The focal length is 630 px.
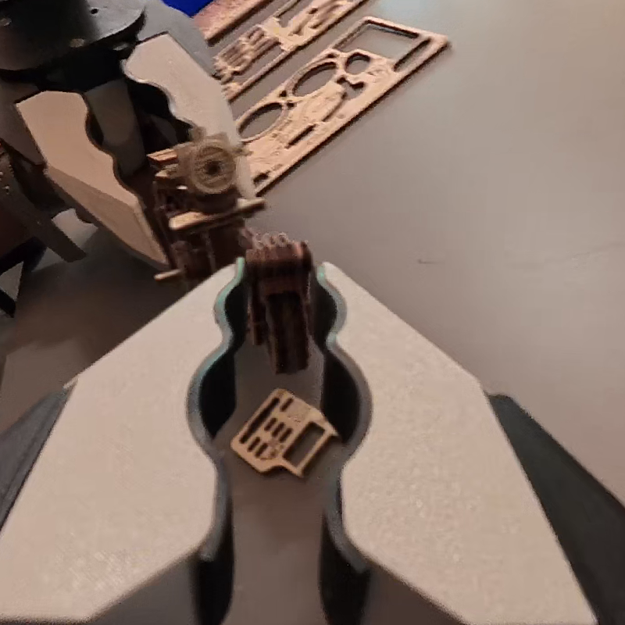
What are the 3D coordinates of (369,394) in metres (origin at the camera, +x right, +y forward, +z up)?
(0.008, 0.094, -0.012)

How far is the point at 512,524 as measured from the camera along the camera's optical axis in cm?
7.4

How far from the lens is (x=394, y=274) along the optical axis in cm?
24.4

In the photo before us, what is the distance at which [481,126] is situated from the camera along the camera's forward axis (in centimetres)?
27.7

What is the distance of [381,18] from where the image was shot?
390 mm

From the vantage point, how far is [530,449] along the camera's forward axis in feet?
0.280

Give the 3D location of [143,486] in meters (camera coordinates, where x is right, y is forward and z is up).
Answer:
(-0.021, 0.077, -0.022)

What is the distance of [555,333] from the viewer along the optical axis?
0.632 ft

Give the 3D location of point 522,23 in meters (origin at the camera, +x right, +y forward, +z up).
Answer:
(0.102, 0.315, 0.141)

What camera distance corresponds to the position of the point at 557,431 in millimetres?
172

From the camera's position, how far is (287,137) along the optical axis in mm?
354

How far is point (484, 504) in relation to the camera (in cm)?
7.7
